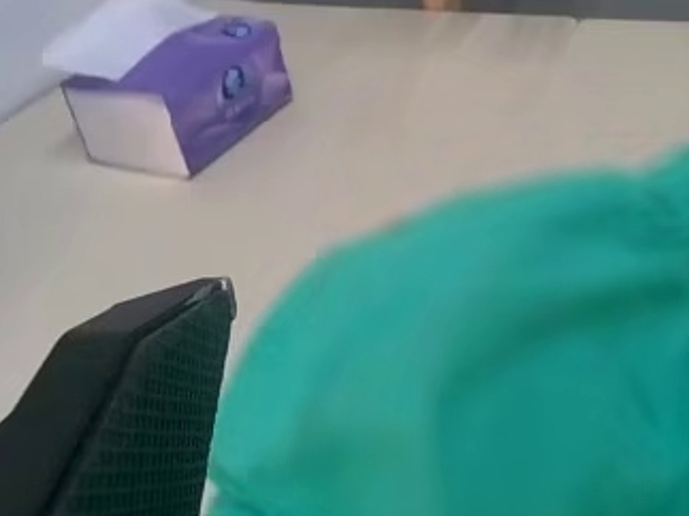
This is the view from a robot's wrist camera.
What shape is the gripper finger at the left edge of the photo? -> It is an angular wedge that narrows towards its tip.
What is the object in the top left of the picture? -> A pack of tissues
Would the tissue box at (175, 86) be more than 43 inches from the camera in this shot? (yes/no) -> No
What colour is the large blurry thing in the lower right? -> It is teal green.
